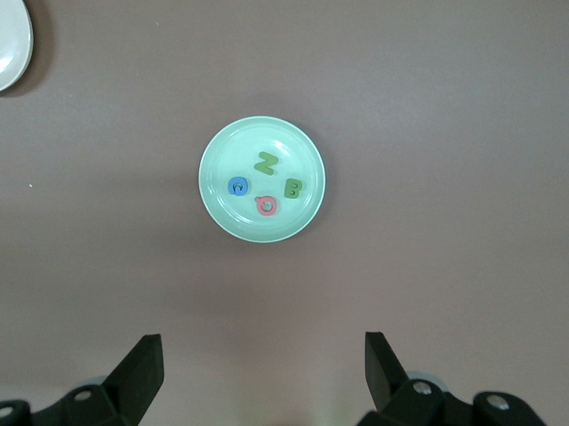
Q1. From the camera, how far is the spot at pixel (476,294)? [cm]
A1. 57.6 cm

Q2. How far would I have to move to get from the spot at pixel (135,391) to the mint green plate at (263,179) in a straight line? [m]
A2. 0.453 m

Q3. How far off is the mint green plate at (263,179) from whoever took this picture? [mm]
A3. 559 mm

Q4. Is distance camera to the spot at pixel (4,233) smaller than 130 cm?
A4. yep

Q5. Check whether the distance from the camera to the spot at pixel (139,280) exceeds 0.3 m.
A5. yep

